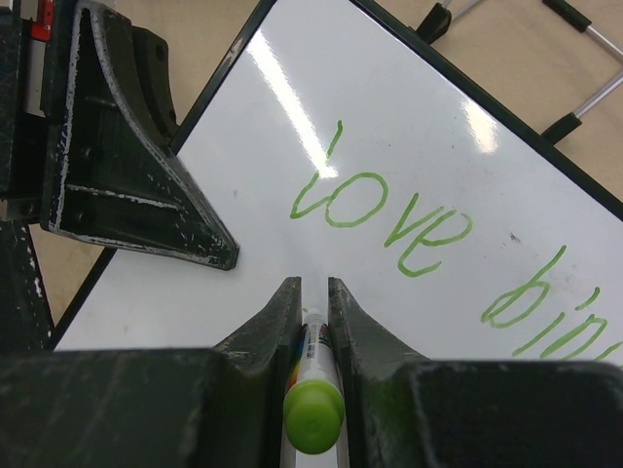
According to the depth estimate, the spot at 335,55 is 178 millimetres from the camera.
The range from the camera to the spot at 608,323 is 180 millimetres.
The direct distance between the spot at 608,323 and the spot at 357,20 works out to 184 millimetres.
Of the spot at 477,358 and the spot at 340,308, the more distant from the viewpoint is the spot at 477,358.
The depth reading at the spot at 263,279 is 196 millimetres.
